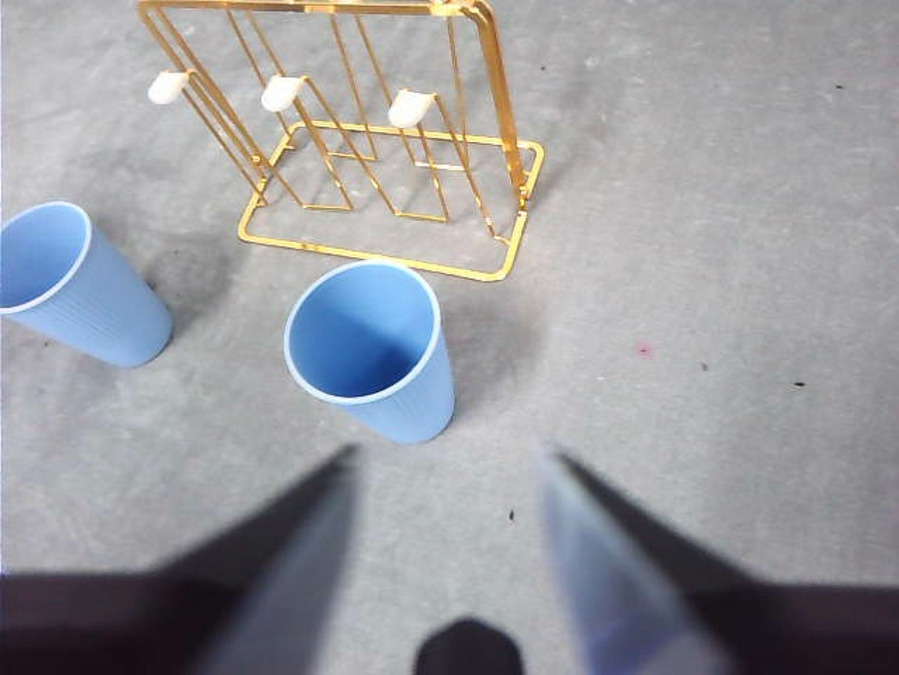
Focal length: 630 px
1. fingertips—the blue cup near (363, 336) distance in m? Tell me briefly.
About 0.276 m from the blue cup near (363, 336).
